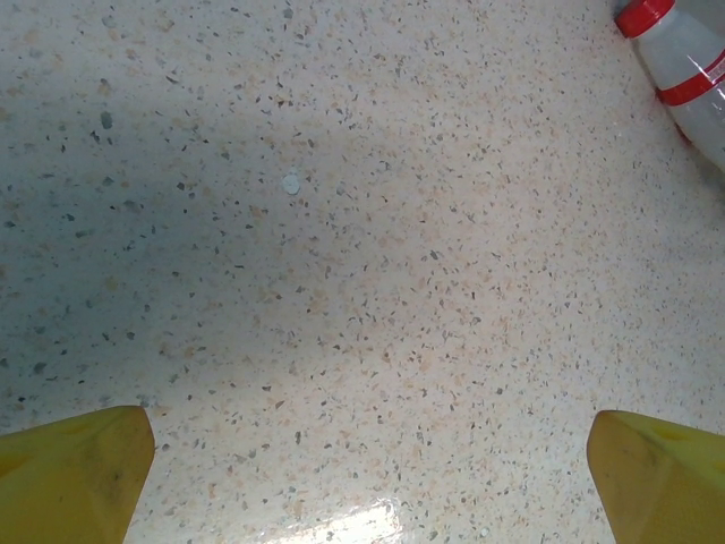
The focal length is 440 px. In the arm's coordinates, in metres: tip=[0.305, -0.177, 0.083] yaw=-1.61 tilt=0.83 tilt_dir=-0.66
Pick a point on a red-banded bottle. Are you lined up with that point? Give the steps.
Red-banded bottle: pixel (685, 57)
Spot straight below the gripper: (259, 398)
Gap right in the picture ≈ 0.286 m
Gap up in the picture ≈ 0.219 m
Picture right, in the arm's axes = (cos(yaw), sin(yaw)) = (cos(-1.61), sin(-1.61)) = (-0.039, -0.999)
Picture up, in the arm's axes = (-sin(yaw), cos(yaw)) = (0.999, -0.039)
Move = gap right × picture right + gap up × picture up = 0.286 × (-0.039, -0.999) + 0.219 × (0.999, -0.039) = (0.208, -0.294) m
Goal = tip + move = (0.305, -0.177) + (0.208, -0.294) = (0.513, -0.471) m
Length of the move = √(0.208² + (-0.294)²) = 0.360 m
Lined up (within 0.02 m)? 0.360 ≥ 0.02, so no
